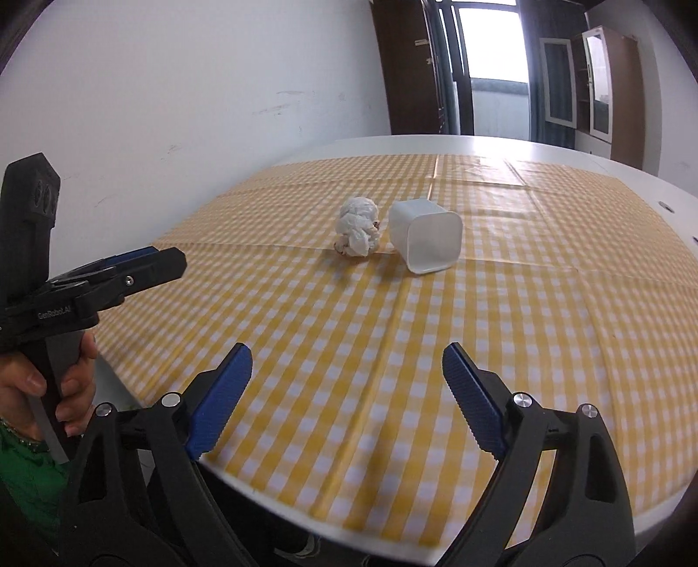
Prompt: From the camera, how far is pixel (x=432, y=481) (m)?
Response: approx. 0.12 metres

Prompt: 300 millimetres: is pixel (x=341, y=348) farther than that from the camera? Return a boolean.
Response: false

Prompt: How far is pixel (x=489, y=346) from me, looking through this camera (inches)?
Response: approx. 7 inches

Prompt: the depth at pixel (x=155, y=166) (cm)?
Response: approx. 54 centimetres

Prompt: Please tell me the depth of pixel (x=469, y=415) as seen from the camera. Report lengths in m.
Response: approx. 0.08 metres

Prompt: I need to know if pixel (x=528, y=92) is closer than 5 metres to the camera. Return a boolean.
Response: true

